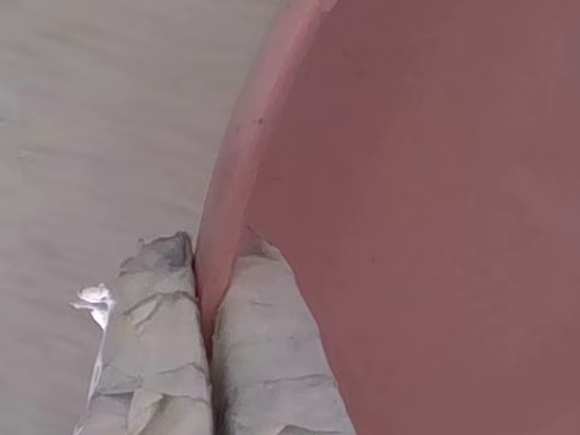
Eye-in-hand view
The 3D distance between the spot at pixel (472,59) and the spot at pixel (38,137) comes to 4 inches.
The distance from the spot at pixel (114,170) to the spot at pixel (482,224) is 4 inches.
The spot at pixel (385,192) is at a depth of 7 inches.
